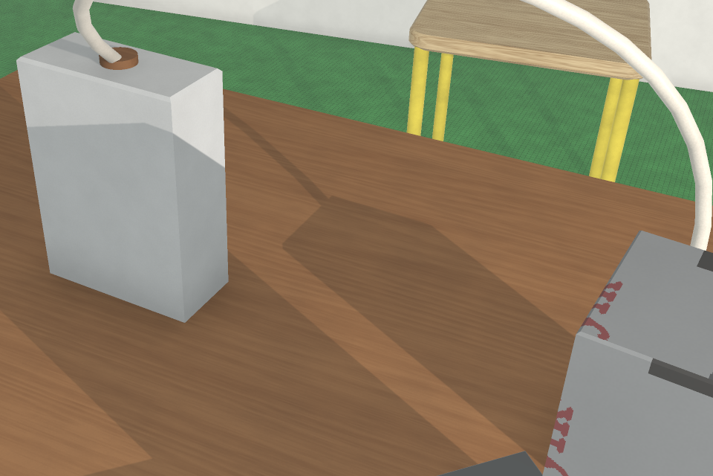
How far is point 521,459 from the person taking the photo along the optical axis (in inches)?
17.28

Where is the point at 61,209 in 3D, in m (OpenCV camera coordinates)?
(-0.183, -0.018, 0.569)

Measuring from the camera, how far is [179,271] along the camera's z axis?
54.8 cm

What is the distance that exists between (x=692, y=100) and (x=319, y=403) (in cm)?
237.4

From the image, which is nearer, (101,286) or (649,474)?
(649,474)

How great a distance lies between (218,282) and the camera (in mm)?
595

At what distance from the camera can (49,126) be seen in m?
0.537

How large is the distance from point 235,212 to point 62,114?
0.182m

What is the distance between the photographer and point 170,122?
494 mm

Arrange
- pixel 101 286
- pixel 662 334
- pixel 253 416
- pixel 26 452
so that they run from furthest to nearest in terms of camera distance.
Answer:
pixel 101 286 → pixel 253 416 → pixel 26 452 → pixel 662 334

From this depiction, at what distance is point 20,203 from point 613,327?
1.786 ft

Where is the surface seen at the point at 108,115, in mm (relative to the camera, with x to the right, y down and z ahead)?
(-139, -68, 512)

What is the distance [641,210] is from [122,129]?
411mm

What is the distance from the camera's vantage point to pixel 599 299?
0.248m

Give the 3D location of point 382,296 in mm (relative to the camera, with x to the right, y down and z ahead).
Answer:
(17, 39, 606)

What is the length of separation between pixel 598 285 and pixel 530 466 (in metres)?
0.225

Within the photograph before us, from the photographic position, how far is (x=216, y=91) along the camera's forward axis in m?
0.526

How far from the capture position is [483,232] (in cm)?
67.9

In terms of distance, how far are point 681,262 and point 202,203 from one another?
1.114 ft

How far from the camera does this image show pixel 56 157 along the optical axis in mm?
548

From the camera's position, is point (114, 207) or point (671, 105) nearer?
point (671, 105)

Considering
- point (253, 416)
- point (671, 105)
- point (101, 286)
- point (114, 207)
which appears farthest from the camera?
point (101, 286)
